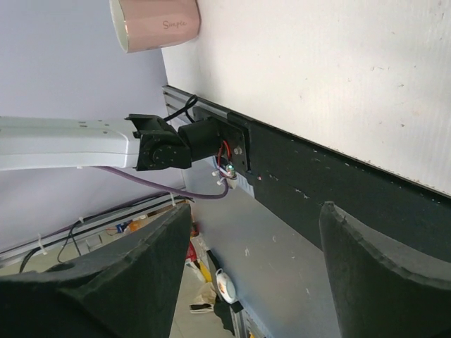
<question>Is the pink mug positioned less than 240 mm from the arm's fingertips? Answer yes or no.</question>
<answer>No.</answer>
